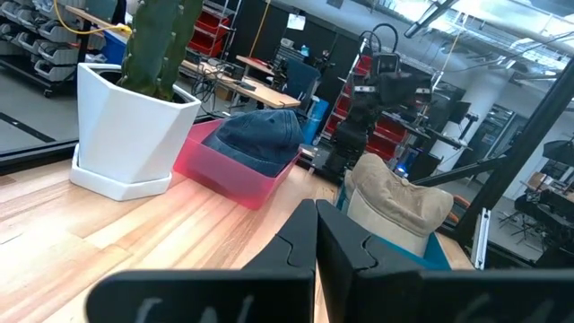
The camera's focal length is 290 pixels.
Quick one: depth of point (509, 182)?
0.688 m
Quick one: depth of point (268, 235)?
0.439 m
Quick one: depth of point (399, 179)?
0.558 m
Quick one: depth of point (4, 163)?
0.328 m
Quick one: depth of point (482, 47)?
4.350 m
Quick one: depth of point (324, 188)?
0.712 m
